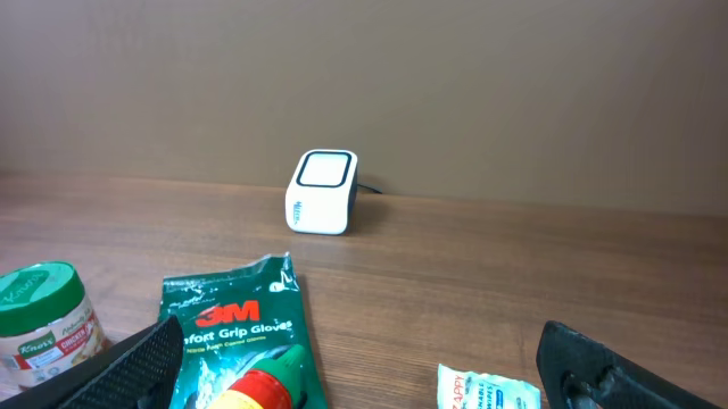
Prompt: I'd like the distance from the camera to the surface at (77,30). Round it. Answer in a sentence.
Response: The range from the camera to the surface at (77,30) is 63 cm.

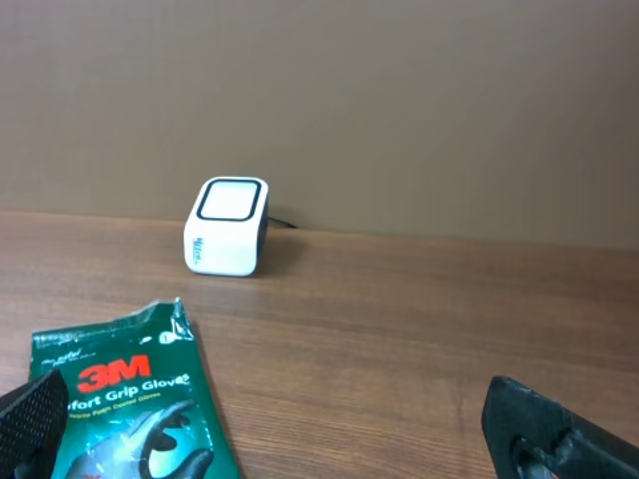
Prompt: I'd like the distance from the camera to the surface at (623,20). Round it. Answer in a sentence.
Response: The range from the camera to the surface at (623,20) is 49 cm.

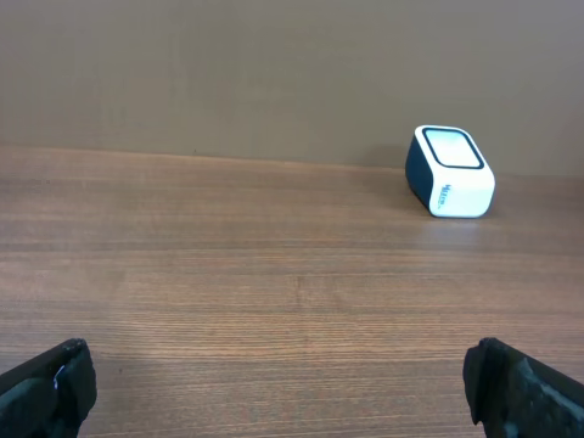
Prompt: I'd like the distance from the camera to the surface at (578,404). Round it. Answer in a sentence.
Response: The range from the camera to the surface at (578,404) is 6 cm.

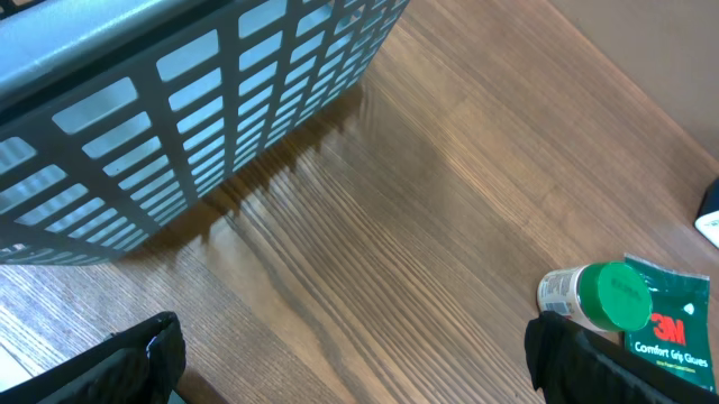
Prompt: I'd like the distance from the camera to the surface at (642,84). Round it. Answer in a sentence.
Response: The range from the camera to the surface at (642,84) is 59 cm.

